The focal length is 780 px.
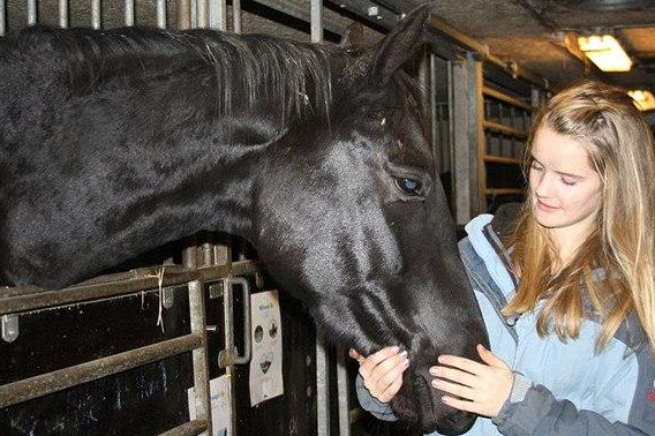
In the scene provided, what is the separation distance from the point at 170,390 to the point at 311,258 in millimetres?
760

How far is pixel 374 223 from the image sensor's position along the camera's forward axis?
5.94 feet

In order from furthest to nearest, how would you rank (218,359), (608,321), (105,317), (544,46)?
(544,46)
(218,359)
(105,317)
(608,321)

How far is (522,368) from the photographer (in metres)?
1.82

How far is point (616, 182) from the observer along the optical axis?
5.94 ft

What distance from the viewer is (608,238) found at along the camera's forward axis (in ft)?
5.95

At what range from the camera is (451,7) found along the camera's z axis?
4.27 metres

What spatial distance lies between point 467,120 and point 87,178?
3290 millimetres

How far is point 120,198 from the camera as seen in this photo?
170cm

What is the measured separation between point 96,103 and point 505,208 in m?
1.10

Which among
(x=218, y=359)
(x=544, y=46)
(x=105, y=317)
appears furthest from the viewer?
(x=544, y=46)

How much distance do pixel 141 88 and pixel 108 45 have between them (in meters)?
0.12

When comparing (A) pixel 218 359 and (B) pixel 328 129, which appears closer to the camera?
(B) pixel 328 129

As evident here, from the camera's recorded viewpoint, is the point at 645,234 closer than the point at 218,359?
Yes

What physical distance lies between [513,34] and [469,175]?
110 centimetres

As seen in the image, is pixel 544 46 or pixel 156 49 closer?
pixel 156 49

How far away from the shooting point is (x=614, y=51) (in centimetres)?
542

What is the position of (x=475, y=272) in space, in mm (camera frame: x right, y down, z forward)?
(366, 135, 1919)

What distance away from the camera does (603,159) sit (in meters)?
1.81

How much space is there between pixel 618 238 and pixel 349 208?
634mm

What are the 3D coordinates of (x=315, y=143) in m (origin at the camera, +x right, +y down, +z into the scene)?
(-0.03, -0.17, 1.80)

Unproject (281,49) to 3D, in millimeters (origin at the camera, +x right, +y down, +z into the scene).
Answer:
(-105, -391, 1807)

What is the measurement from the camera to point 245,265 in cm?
271
